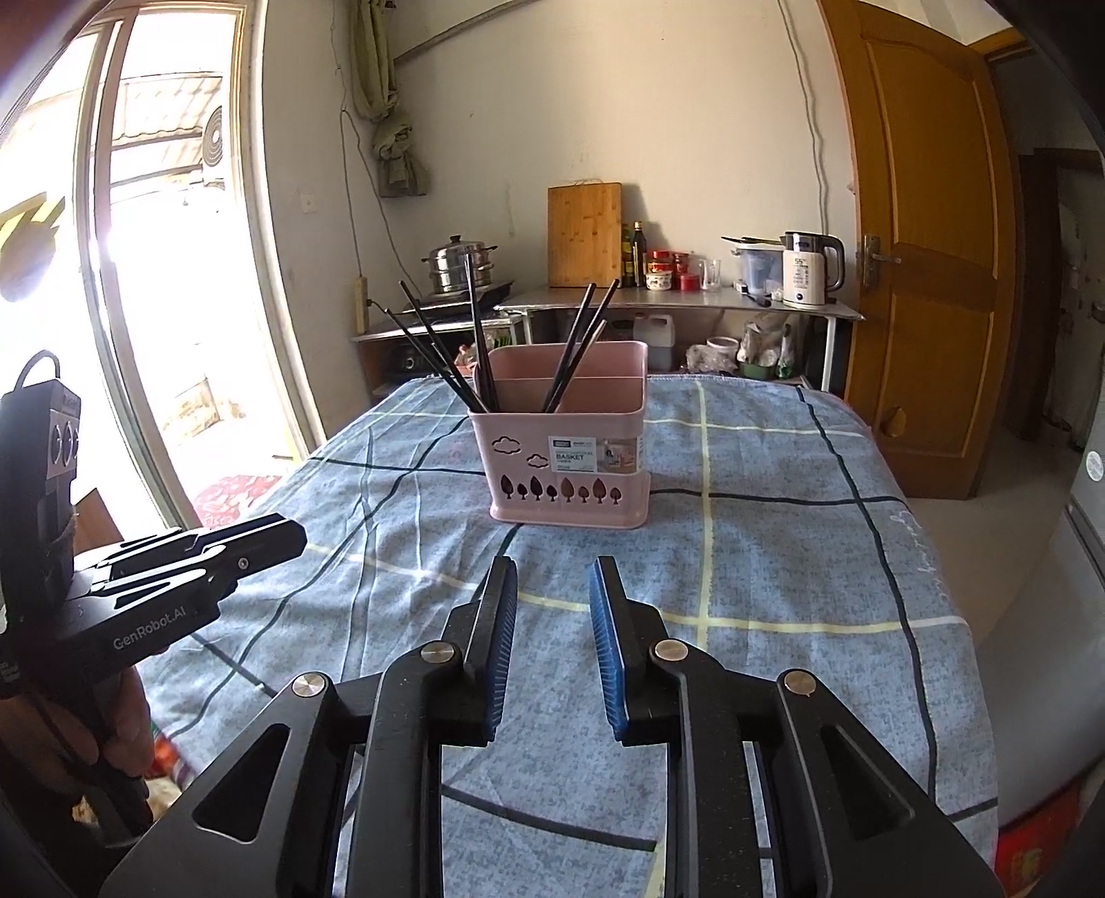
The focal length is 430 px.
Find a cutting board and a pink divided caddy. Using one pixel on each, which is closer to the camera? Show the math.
Cutting board: at (585, 213), depth ≈ 147.3 cm
Pink divided caddy: at (573, 469), depth ≈ 35.4 cm
Depths: 35.4 < 147.3
Answer: pink divided caddy
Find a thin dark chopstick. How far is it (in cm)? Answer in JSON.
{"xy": [561, 366], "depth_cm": 30.6}
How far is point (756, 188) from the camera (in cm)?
124.4
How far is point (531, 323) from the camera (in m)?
1.389
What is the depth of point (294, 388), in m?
1.403
